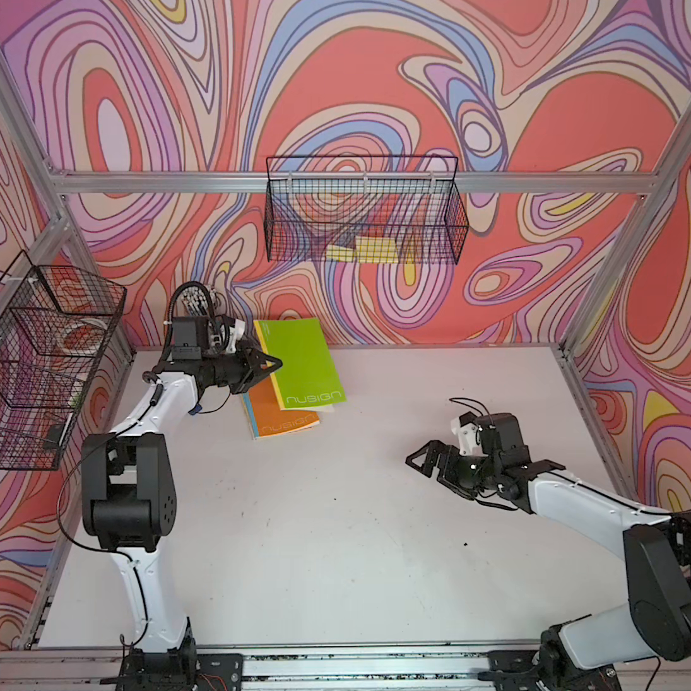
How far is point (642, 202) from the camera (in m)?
0.94
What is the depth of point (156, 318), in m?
1.18
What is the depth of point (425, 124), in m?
0.86
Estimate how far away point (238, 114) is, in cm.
84.5
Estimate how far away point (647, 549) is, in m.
0.45
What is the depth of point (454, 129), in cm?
86.6
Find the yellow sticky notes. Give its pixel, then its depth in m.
(382, 250), 0.838 m
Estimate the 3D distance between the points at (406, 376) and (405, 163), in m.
0.49
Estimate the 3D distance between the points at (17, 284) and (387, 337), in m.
0.83
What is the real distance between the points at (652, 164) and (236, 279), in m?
0.89
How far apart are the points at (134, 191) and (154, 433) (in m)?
0.62
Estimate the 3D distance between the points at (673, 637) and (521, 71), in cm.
85.8
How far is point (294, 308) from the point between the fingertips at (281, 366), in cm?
29.4
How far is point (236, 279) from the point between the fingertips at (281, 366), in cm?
30.5
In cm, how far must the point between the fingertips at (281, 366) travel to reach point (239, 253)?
31.6
